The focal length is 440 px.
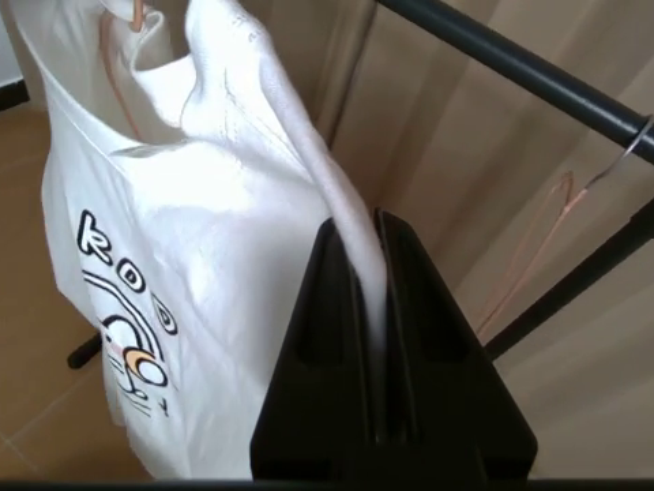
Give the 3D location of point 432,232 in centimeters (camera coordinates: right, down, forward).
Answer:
(23.0, -2.8, 95.3)

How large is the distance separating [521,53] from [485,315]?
827 millimetres

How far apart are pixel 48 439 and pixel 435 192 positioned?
1088 mm

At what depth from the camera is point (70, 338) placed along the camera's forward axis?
47.73 inches

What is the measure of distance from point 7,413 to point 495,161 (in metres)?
1.258

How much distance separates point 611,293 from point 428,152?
1.408ft

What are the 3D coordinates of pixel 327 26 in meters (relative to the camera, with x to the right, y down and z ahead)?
(0.001, -0.372, 0.745)

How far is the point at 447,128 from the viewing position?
0.758m

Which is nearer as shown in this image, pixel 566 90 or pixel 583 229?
pixel 566 90

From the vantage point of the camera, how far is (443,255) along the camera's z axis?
0.984m

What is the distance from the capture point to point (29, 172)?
57.82 inches

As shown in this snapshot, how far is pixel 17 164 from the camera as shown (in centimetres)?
147.3

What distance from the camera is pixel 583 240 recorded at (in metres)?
0.766

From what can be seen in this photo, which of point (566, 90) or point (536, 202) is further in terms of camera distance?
point (536, 202)

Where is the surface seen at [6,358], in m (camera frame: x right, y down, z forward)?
(-0.841, 0.295, 1.142)

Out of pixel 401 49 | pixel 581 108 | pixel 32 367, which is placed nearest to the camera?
pixel 581 108

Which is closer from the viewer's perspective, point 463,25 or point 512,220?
point 463,25

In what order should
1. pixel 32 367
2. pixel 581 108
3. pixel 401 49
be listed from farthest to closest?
pixel 32 367 → pixel 401 49 → pixel 581 108

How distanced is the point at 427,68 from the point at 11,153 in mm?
1468

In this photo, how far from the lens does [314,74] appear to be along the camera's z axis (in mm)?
831

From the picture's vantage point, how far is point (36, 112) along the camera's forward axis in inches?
63.69

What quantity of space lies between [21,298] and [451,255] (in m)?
1.181

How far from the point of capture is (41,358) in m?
1.166
